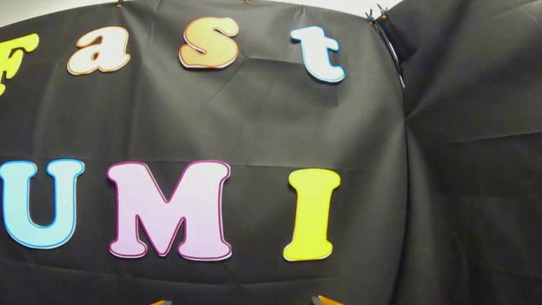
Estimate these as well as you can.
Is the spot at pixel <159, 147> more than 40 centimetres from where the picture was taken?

yes

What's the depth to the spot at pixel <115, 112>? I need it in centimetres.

Depth: 76.2 centimetres.

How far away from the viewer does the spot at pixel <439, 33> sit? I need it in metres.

I'd say 0.752 metres.

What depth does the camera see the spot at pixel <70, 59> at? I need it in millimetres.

Around 760 millimetres.

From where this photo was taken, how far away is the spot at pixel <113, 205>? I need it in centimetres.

69.6 centimetres, roughly.

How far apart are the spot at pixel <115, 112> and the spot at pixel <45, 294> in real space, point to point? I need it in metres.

Around 0.696 metres, point to point.

